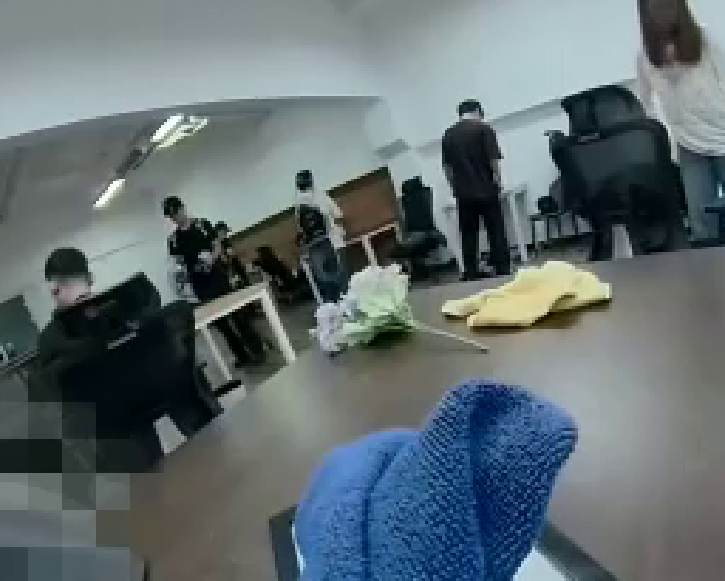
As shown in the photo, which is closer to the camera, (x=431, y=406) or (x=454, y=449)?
(x=454, y=449)

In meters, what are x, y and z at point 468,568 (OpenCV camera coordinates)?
(0.020, 0.052, 0.068)

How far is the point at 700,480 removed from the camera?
0.187 m

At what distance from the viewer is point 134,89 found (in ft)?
8.774

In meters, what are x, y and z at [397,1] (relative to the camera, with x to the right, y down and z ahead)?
(0.323, -3.057, 4.287)

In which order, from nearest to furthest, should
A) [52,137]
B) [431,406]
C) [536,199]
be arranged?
[431,406]
[52,137]
[536,199]

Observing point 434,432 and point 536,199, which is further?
point 536,199

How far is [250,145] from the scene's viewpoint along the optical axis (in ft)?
17.752

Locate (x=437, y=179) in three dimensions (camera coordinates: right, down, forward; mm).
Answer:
(808, -1230, 4744)

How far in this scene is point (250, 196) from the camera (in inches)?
218.24

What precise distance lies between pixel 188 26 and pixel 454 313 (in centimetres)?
342.7

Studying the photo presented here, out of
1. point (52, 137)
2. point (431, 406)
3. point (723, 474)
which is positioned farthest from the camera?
point (52, 137)

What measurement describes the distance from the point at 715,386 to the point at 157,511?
1.710 ft

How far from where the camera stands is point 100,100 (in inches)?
98.09

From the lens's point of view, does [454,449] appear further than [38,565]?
No

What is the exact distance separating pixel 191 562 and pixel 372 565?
290mm

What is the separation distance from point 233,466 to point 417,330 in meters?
0.345

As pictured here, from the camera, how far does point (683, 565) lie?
14.4 centimetres

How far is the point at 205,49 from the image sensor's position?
10.207 ft

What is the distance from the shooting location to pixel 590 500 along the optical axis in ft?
0.689

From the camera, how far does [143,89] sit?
8.918 ft

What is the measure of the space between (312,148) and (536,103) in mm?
2499

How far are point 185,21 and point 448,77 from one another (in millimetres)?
2503
